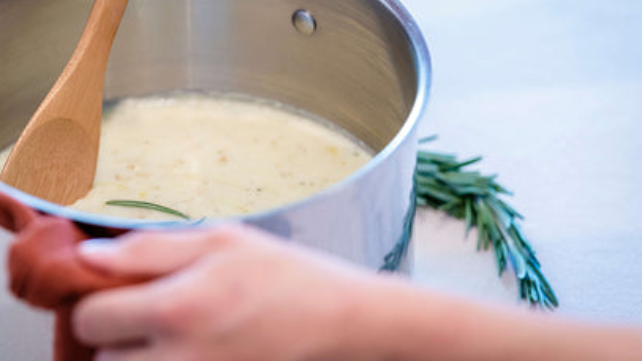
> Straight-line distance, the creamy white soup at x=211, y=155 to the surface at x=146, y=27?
Around 8.0 cm.
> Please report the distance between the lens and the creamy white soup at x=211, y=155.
Around 79.4 cm.
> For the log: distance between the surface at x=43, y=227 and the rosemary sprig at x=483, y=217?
Around 28.2 cm.
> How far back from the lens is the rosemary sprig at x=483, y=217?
Around 75.8 cm.
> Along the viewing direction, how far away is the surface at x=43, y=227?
Around 54.7 cm.
